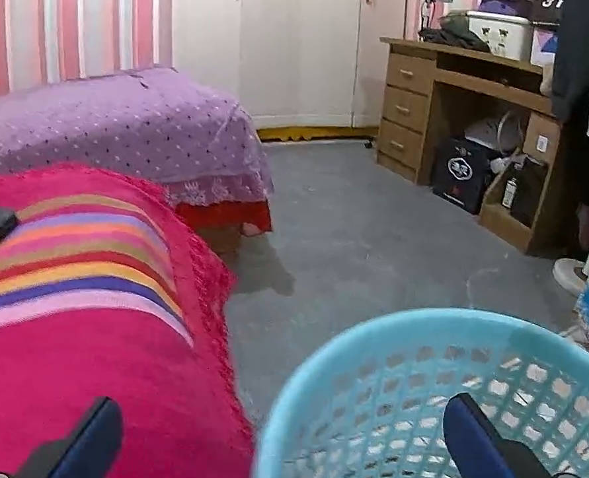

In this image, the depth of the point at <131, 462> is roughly 14.6 centimeters.
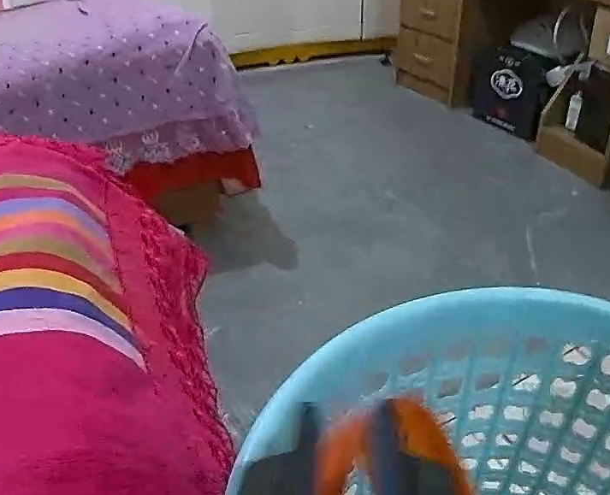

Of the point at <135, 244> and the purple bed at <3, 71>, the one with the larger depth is the purple bed at <3, 71>.
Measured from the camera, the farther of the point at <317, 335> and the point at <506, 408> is the point at <317, 335>.
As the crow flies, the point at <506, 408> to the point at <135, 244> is 30.0 centimeters.
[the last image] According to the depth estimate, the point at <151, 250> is 43.1 centimeters from the camera.
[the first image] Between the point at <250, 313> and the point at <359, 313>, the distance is 29.2 centimeters.
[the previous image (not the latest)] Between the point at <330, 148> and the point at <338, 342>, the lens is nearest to the point at <338, 342>.
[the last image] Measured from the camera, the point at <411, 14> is 202.3 centimeters away.
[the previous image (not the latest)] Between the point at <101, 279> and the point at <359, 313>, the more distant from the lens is the point at <359, 313>.
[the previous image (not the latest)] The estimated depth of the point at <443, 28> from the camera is 188.8 centimeters.
